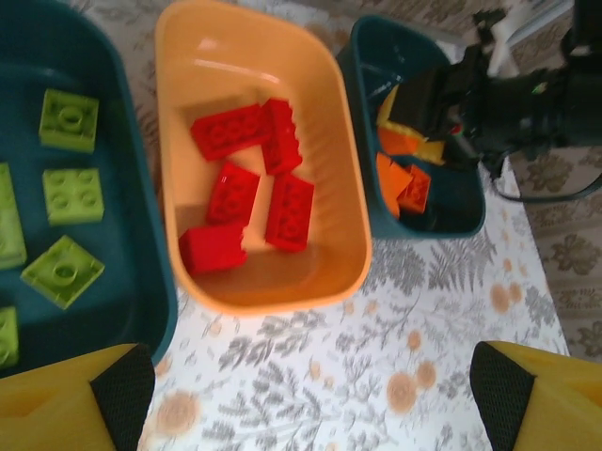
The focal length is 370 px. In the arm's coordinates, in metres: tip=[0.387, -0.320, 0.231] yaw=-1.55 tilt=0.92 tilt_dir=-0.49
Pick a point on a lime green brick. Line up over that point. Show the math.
Lime green brick: at (66, 270)
Where the gripper would land: (156, 352)
Gap right in the picture ≈ -0.063 m
Gap up in the picture ≈ 0.050 m
Picture right, in the arm's axes = (cos(yaw), sin(yaw)) = (cos(-1.55), sin(-1.55)) = (0.021, -1.000)
Picture up, in the arm's axes = (-sin(yaw), cos(yaw)) = (1.000, 0.021)
Move = gap right × picture right + gap up × picture up = -0.063 × (0.021, -1.000) + 0.050 × (1.000, 0.021) = (0.049, 0.064) m
New position = tip + move = (0.387, -0.320) + (0.049, 0.064) = (0.436, -0.256) m
Distance to move = √(0.049² + 0.064²) = 0.081 m
Lined up to begin with (within 0.02 m)? 0.081 ≥ 0.02, so no
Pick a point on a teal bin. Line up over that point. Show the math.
Teal bin: at (386, 54)
Where the gripper would land: (156, 352)
Gap right in the picture ≈ 0.220 m
Gap up in the picture ≈ 0.337 m
Picture right, in the arm's axes = (cos(yaw), sin(yaw)) = (cos(-1.55), sin(-1.55)) = (0.021, -1.000)
Picture up, in the arm's axes = (-sin(yaw), cos(yaw)) = (1.000, 0.021)
Move = gap right × picture right + gap up × picture up = 0.220 × (0.021, -1.000) + 0.337 × (1.000, 0.021) = (0.342, -0.213) m
New position = tip + move = (0.387, -0.320) + (0.342, -0.213) = (0.729, -0.533) m
Distance to move = √(0.342² + (-0.213)²) = 0.403 m
Lined up to begin with (within 0.02 m)? 0.403 ≥ 0.02, so no
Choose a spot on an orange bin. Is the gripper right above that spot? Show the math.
Orange bin: at (227, 56)
Where the gripper would land: (156, 352)
Gap right in the picture ≈ 0.027 m
Gap up in the picture ≈ 0.250 m
Picture right, in the arm's axes = (cos(yaw), sin(yaw)) = (cos(-1.55), sin(-1.55)) = (0.021, -1.000)
Picture up, in the arm's axes = (-sin(yaw), cos(yaw)) = (1.000, 0.021)
Move = gap right × picture right + gap up × picture up = 0.027 × (0.021, -1.000) + 0.250 × (1.000, 0.021) = (0.251, -0.022) m
New position = tip + move = (0.387, -0.320) + (0.251, -0.022) = (0.638, -0.342) m
Distance to move = √(0.251² + (-0.022)²) = 0.252 m
Lined up (within 0.02 m)? 0.252 ≥ 0.02, so no
